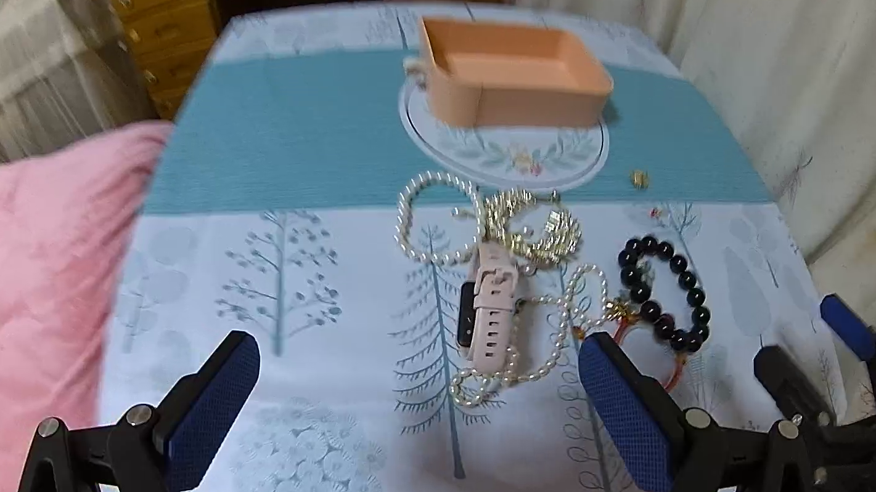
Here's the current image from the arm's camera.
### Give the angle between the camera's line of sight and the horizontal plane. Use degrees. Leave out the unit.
58

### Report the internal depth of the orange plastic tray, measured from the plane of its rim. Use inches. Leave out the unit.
2

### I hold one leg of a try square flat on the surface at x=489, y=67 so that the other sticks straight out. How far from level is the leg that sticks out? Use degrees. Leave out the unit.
87

